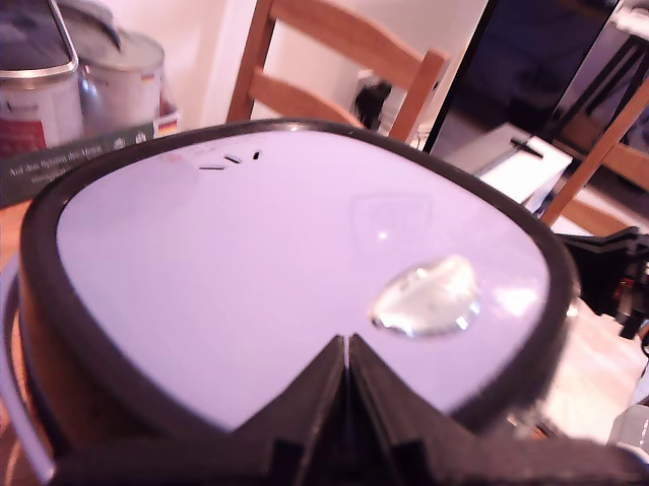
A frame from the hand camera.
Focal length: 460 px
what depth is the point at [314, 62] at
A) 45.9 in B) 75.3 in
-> A) 45.9 in
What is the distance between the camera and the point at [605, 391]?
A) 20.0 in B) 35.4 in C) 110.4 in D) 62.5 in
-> B) 35.4 in
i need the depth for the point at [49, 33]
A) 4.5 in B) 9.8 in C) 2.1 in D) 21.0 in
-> D) 21.0 in
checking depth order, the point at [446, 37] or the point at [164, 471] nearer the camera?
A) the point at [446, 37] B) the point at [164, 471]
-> B) the point at [164, 471]
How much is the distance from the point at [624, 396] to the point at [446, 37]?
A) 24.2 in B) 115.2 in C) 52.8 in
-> C) 52.8 in
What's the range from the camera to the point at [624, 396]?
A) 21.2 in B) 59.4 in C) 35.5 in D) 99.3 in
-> C) 35.5 in
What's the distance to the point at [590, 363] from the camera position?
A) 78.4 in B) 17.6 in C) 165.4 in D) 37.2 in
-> D) 37.2 in
